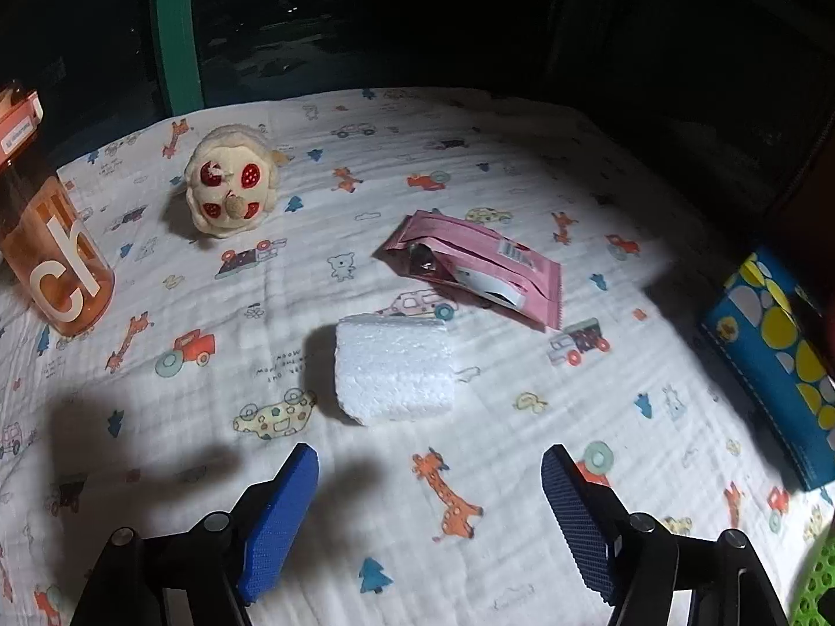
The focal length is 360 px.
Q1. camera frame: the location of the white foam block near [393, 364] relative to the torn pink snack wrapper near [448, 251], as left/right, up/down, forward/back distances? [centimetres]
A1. Left by 3.1 centimetres, then down by 7.4 centimetres, then back by 5.2 centimetres

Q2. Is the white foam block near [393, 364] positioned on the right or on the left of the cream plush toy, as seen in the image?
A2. Right

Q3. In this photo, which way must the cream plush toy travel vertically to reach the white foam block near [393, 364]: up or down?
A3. Down

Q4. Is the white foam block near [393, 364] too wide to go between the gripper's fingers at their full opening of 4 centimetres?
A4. Yes

